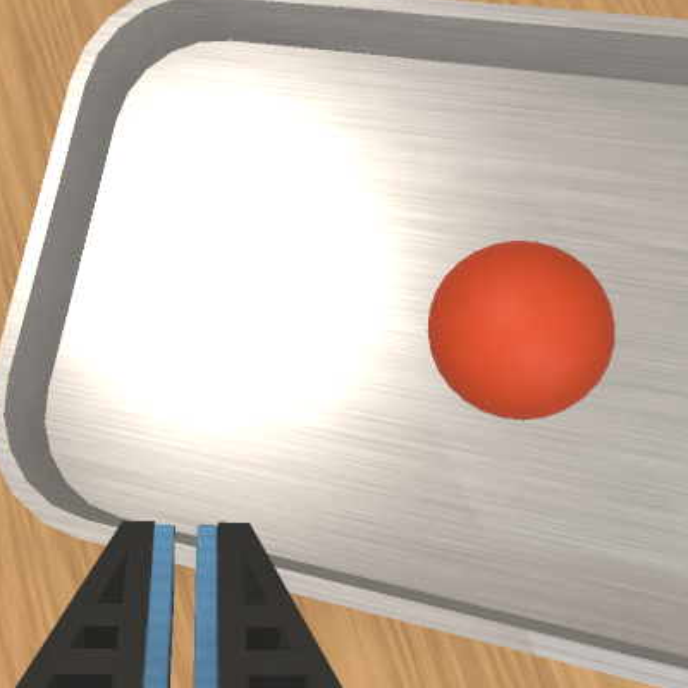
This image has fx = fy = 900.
Looking down the gripper's axis, the fingertips are behind pixel (611,387) by 9.2 centimeters.
To be level with the tray at (313,267), the gripper must still advance 12.7 centimeters.
Centering the tool tip on the ball at (522,331) calls for a sideways translation of 6.5 centimeters right.
The tray at (313,267) is positioned to the gripper's right.
To be level with the ball at (522,331), the gripper must still advance 7.5 centimeters.
Relative to the gripper, pixel (611,387) is on the right.
